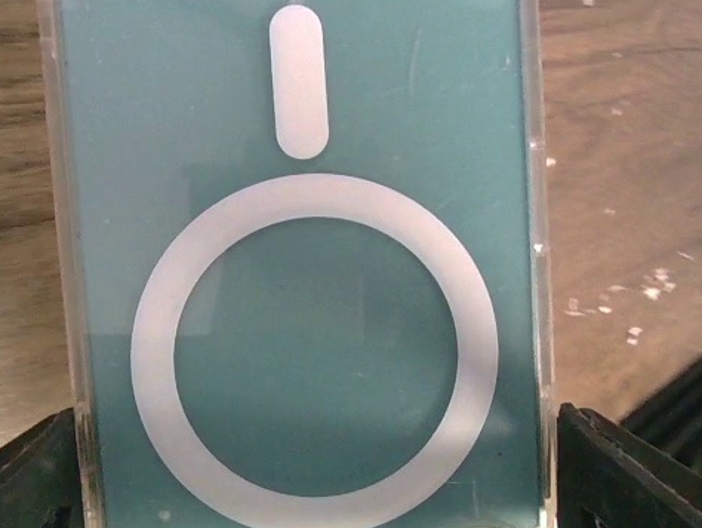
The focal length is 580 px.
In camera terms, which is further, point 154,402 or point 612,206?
point 612,206

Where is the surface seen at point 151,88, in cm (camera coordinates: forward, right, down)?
(8.2, -2.9, -2.6)

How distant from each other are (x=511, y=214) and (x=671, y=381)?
1.117 feet

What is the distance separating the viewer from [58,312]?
0.477 feet

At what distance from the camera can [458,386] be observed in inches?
3.69

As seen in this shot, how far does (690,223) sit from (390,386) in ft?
1.099

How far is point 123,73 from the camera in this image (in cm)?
8.1

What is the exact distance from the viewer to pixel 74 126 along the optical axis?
0.081 meters

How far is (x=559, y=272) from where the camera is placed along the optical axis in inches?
11.08

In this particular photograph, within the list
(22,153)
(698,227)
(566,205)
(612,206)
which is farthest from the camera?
(698,227)

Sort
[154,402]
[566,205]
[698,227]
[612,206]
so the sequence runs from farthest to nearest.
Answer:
[698,227] > [612,206] > [566,205] > [154,402]

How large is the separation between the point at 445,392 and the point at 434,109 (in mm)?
44

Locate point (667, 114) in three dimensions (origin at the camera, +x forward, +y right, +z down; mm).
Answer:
(323, 174, -82)

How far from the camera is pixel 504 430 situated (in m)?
0.096

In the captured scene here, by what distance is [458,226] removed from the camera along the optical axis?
0.091 meters

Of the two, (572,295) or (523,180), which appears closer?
(523,180)

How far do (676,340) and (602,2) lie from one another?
8.35 inches

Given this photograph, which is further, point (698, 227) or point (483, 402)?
point (698, 227)

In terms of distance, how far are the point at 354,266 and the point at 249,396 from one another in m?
0.025

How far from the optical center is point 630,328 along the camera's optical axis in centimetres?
33.1

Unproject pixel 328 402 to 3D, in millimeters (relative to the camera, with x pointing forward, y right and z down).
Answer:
(90, -4, 21)

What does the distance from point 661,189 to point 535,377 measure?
0.921ft

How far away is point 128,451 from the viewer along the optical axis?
87 mm
